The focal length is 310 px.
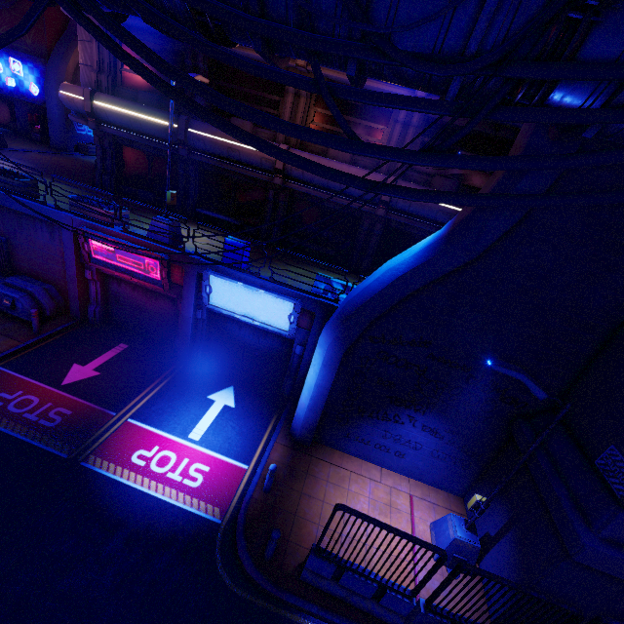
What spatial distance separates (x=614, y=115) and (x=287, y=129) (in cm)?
424

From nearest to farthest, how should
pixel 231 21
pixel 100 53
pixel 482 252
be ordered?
pixel 231 21
pixel 482 252
pixel 100 53

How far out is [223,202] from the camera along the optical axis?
17.0 meters

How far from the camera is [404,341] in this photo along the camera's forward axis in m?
9.05

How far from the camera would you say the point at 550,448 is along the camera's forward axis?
7902mm

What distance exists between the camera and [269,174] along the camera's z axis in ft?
49.5

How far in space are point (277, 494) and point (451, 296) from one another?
7577 millimetres

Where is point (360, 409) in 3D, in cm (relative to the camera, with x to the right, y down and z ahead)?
(160, 325, 1035)

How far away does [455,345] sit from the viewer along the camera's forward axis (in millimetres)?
8742

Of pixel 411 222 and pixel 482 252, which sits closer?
pixel 482 252

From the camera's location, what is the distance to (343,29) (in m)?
4.41

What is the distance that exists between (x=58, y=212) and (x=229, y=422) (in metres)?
10.3

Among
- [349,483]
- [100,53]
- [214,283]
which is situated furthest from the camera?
[100,53]

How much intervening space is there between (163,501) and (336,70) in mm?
16453

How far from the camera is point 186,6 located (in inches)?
191

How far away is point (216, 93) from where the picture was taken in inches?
178

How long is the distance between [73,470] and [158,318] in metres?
6.76

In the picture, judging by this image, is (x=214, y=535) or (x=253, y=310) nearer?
(x=214, y=535)

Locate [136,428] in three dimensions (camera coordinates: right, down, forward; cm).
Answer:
(-573, 381, 1021)

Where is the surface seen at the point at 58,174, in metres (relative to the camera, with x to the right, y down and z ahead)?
(-14.67, -8.00, 18.09)

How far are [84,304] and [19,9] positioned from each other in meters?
25.3

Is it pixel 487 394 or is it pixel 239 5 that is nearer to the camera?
pixel 239 5

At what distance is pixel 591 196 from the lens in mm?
4156
